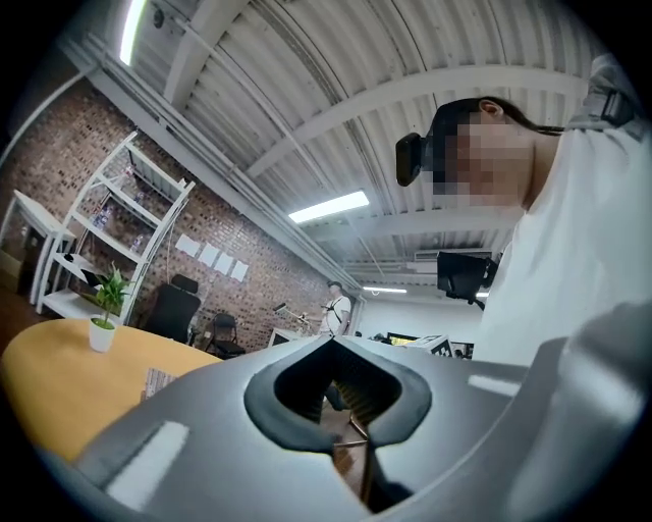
[request] Could you estimate how far point [341, 226] is from the camera?
[reply] around 303 cm
[request] Tell me the distance from the camera to point [263, 337].
[reply] around 275 cm
[request] closer one? point [366, 129] / point [293, 236]
[reply] point [366, 129]
[request] I'd like the distance from the camera to point [388, 136].
[reply] around 140 cm
[request] Would you say point [424, 212] or point [241, 260] is farther from the camera?
[reply] point [241, 260]
[request] For the log: distance between point [388, 136] and point [293, 236]?
[reply] around 233 cm
[request] Please estimate how far point [263, 337] lies from point [424, 212].
[reply] around 370 cm
